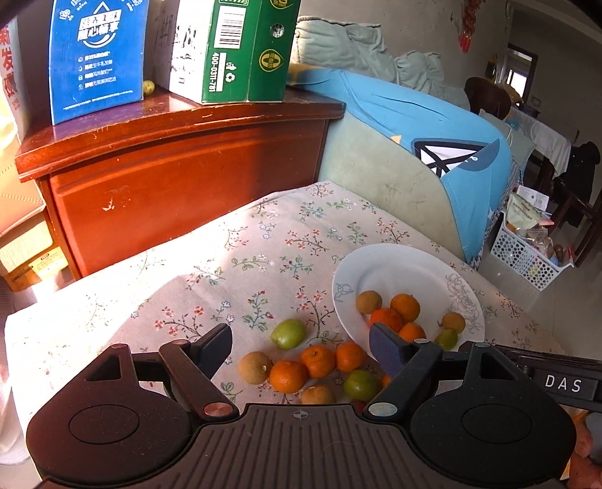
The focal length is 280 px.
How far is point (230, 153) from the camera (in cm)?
35.3
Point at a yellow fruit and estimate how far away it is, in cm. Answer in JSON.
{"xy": [254, 367], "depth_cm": 21.7}
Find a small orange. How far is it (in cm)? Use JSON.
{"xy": [318, 359], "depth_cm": 23.0}
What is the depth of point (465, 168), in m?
0.343
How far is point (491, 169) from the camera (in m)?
0.317
